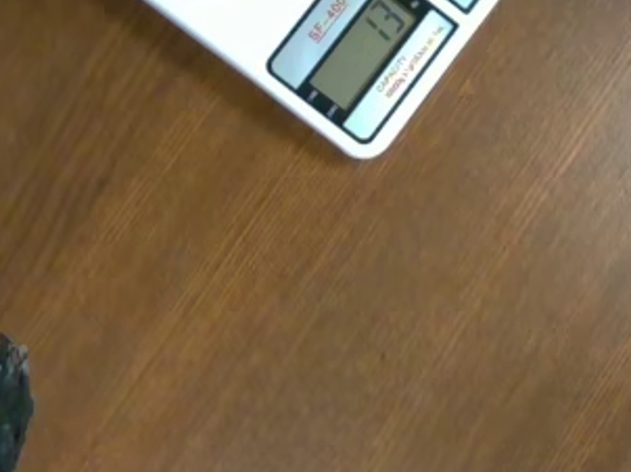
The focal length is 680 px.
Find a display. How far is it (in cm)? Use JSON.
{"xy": [385, 19], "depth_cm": 29.4}
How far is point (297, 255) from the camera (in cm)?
30.0
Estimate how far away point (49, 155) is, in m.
0.303
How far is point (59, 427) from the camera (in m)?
0.290
